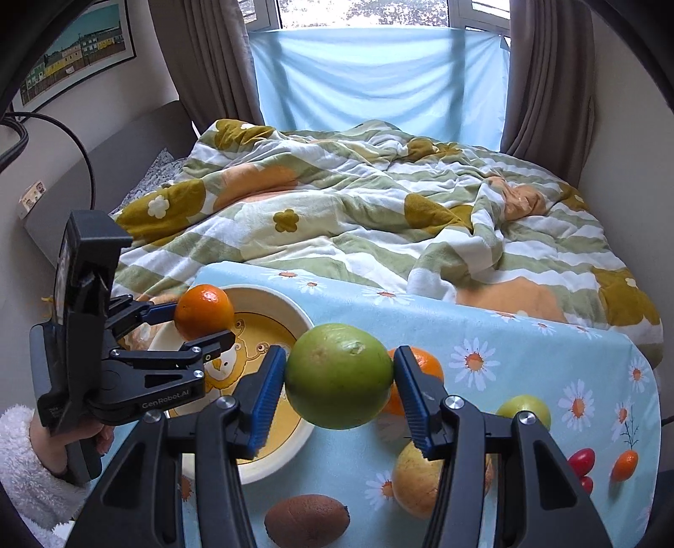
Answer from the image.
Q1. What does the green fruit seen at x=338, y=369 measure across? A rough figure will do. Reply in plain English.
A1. About 2 inches.

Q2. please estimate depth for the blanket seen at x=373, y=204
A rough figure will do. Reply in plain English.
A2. It's about 25 inches away.

